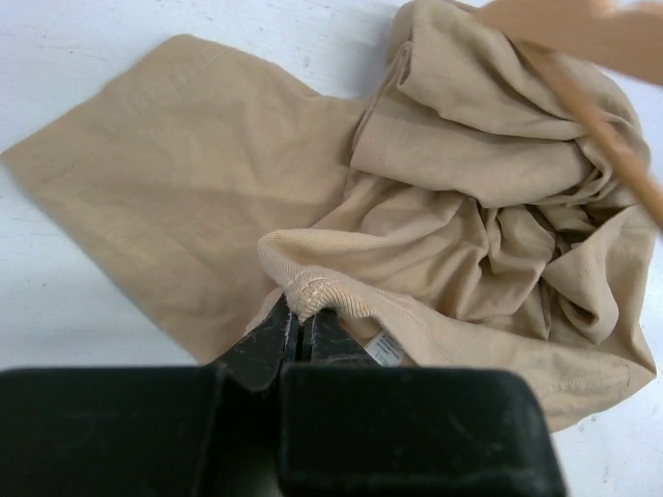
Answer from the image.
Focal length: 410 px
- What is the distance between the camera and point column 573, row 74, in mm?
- Somewhere near 226 mm.
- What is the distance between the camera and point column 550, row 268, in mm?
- Somewhere near 260 mm.
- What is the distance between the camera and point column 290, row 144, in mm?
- Somewhere near 256 mm.
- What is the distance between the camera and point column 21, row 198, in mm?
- Somewhere near 206 mm.
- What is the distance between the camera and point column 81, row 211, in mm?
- Somewhere near 215 mm.
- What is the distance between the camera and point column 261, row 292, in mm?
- Somewhere near 245 mm.
